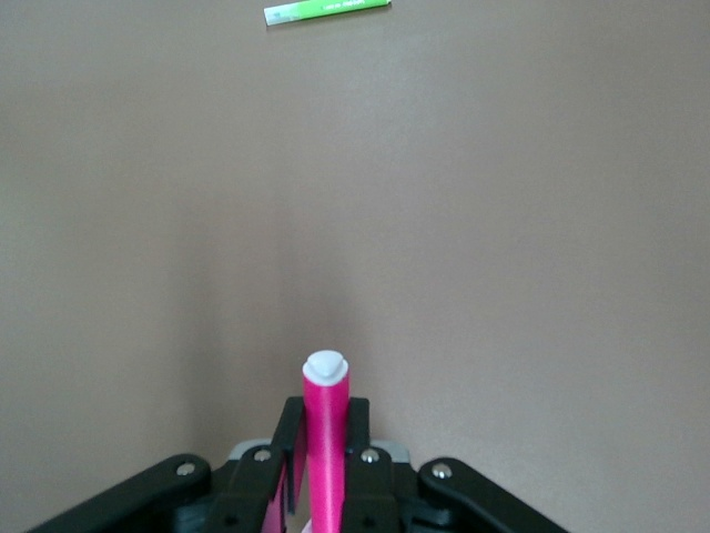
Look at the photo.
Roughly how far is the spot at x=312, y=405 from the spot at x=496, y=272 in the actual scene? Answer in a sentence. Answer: Between the spot at x=312, y=405 and the spot at x=496, y=272, the distance is 0.240 m.
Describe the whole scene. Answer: A black gripper at the bottom of the view holds an upright pink cylindrical object with a white tip, like a marker. Beyond it is a plain grey-beige surface, with a green stick-like object lying near the top edge.
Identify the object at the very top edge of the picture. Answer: It is a bright green, pen-like stick with a pale end and white lettering.
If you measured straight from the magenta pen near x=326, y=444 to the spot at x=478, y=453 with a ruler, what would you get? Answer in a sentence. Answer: The Euclidean distance from the magenta pen near x=326, y=444 to the spot at x=478, y=453 measures 0.197 m.
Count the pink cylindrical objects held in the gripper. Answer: Just one.
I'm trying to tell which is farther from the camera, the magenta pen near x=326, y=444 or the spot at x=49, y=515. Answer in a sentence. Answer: Measured from the camera, the farther of the magenta pen near x=326, y=444 and the spot at x=49, y=515 is the spot at x=49, y=515.
